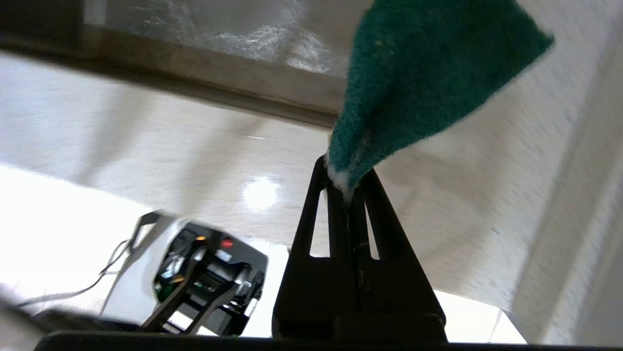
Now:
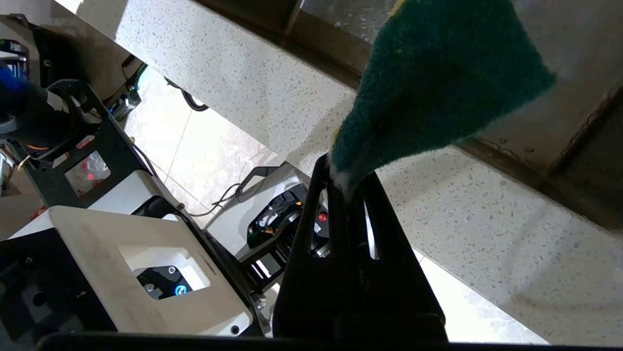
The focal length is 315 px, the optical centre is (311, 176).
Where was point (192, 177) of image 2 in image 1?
[76, 253]
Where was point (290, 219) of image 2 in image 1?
[197, 258]
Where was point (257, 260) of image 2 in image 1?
[170, 314]
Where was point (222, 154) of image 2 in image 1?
[104, 215]
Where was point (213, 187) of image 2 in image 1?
[105, 255]
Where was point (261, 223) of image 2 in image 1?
[166, 274]
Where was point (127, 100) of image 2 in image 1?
out of view
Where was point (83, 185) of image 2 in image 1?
out of view
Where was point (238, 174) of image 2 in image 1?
[129, 231]
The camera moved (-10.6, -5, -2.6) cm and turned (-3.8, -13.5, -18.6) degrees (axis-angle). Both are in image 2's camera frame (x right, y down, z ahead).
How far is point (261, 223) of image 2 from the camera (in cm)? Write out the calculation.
Match in image 1: (166, 274)
Lens distortion: small
Without the rotation = (166, 274) rotated by (3.8, 13.5, 18.6) degrees = (231, 210)
Disparity in x = 231 - 261 = -30 px
Pixels from centre = 231 - 311 = -80 px
Depth = (focal length * move right - pixels from centre * move ahead) / disparity = (315 * (-10.6) - (-80) * (-2.6)) / (-30) = (-3339 - 208) / (-30) = -3547 / (-30) = 118.2 cm
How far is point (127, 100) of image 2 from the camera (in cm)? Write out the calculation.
Match in image 1: out of view, so can't triangulate
Depth: about 166.0 cm
